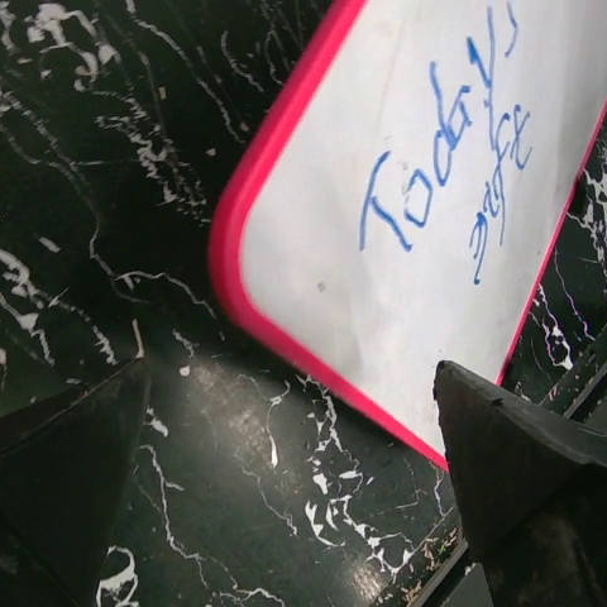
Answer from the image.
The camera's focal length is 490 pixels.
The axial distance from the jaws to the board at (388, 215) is 2.0 inches.
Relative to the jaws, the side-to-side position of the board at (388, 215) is 1.3 inches right.
